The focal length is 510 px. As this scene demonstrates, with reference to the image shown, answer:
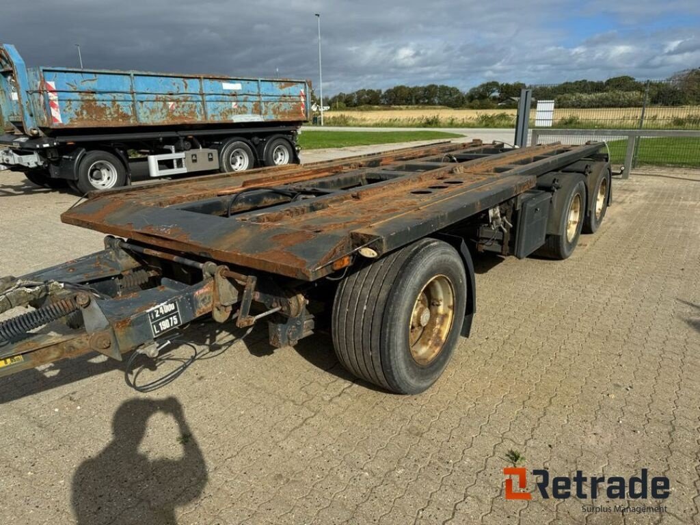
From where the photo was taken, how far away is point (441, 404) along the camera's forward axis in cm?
323

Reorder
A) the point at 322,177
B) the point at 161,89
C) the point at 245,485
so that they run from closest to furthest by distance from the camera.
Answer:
the point at 245,485
the point at 322,177
the point at 161,89

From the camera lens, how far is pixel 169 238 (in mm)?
2904

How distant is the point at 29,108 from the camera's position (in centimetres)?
977

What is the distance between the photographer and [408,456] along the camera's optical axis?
276 centimetres

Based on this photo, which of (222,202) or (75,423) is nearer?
(75,423)

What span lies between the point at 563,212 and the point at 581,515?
12.8ft

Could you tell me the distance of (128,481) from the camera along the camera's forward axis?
8.54ft

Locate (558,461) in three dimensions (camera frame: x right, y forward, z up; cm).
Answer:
(112, 271, -107)

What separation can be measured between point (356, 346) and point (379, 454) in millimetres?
613

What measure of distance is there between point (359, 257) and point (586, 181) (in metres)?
4.80

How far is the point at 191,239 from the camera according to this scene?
2803mm

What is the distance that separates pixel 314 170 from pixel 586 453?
365cm

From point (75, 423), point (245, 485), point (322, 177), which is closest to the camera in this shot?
point (245, 485)

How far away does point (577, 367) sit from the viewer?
11.9 ft

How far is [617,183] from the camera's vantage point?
40.3 feet

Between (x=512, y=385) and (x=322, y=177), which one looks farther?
(x=322, y=177)

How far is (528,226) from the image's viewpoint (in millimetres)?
4922

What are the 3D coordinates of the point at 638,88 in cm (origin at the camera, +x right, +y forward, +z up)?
(911, 1593, 549)

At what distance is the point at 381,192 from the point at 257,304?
4.37ft

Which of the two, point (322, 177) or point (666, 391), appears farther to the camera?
point (322, 177)

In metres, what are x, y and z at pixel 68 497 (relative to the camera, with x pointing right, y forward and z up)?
(-1.39, 2.50, -1.16)

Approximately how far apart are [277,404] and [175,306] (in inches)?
40.8
